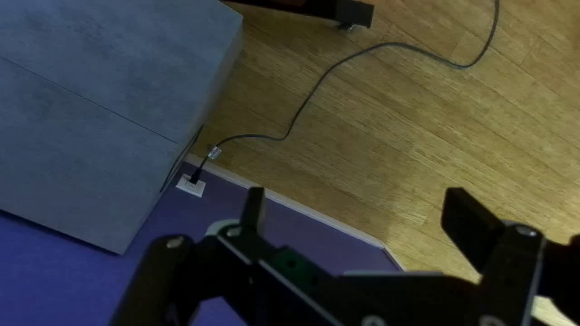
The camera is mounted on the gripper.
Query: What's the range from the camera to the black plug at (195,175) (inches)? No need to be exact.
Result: 45in.
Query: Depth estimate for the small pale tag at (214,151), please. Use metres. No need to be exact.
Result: 1.15m.
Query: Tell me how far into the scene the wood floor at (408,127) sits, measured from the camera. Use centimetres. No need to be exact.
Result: 156cm.
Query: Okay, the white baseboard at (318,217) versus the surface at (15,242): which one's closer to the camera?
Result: The surface at (15,242).
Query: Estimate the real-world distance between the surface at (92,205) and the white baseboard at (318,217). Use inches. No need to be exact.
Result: 45in.
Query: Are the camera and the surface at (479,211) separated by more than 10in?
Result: No.
